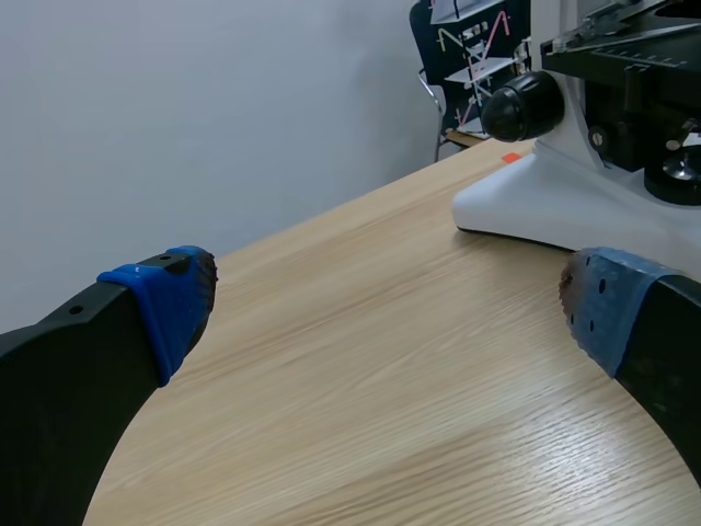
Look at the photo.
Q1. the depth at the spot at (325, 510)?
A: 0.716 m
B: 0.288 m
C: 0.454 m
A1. B

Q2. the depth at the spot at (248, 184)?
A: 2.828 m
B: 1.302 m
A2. B

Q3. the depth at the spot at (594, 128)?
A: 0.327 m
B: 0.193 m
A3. A

